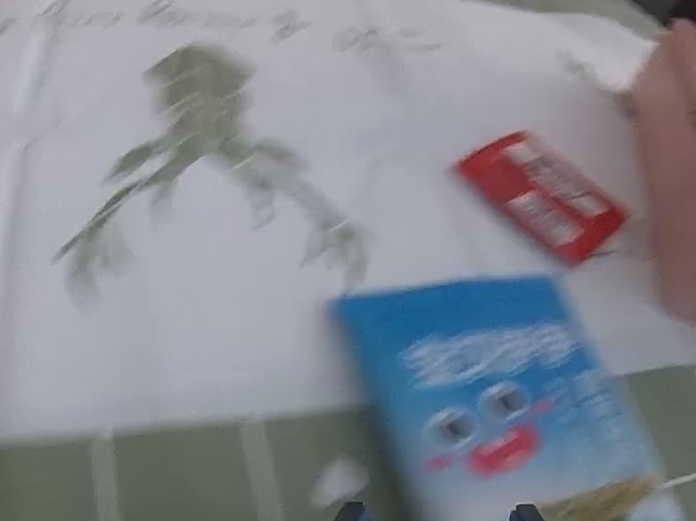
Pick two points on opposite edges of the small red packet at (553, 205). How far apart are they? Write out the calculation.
Actual size ~ 7.5 cm
Endpoints: (483, 146), (603, 246)
Size in pixels = sqrt((603 - 483)**2 + (246 - 146)**2) = 156 px
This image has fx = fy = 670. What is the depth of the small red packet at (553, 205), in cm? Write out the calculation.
Distance from the camera = focal length * actual size / size in pixels = 670 * 7.5 / 156 = 32.2 cm
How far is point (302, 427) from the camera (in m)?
0.210
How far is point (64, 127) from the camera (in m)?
0.243
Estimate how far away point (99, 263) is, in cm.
21.5
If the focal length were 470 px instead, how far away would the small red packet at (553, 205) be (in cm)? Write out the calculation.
Distance from the camera = focal length * actual size / size in pixels = 470 * 7.5 / 156 = 22.6 cm
